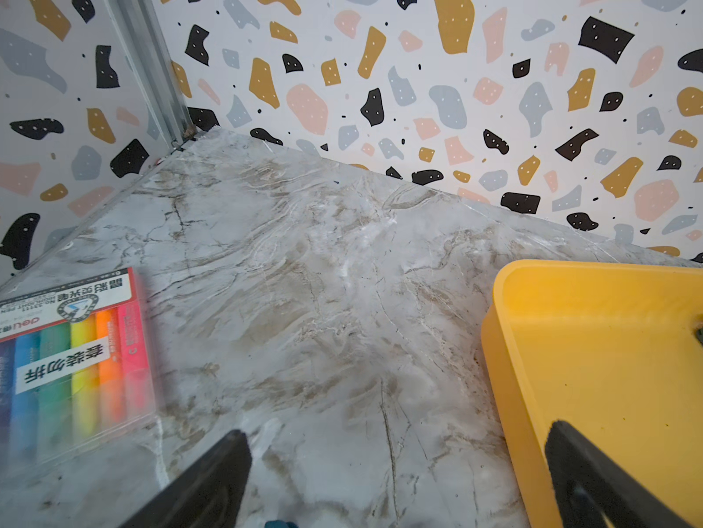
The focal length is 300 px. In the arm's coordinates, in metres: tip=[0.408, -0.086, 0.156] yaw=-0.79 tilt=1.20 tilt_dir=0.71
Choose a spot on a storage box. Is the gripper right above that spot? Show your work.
Storage box: pixel (614, 366)
Spot straight below the gripper: (355, 502)
Offset right in the picture ≈ 0.241 m
Offset up in the picture ≈ 0.103 m
Picture right, in the arm's axes = (cos(yaw), sin(yaw)) = (cos(-0.79), sin(-0.79)) = (0.704, -0.710)
Picture up, in the arm's axes = (-sin(yaw), cos(yaw)) = (0.710, 0.704)
Move = offset right × picture right + offset up × picture up = 0.241 × (0.704, -0.710) + 0.103 × (0.710, 0.704) = (0.243, -0.099) m
New position = tip + move = (0.408, -0.086) + (0.243, -0.099) = (0.651, -0.185) m
Distance to move = √(0.243² + (-0.099)²) = 0.262 m
Lined up (within 0.02 m)? 0.262 ≥ 0.02, so no
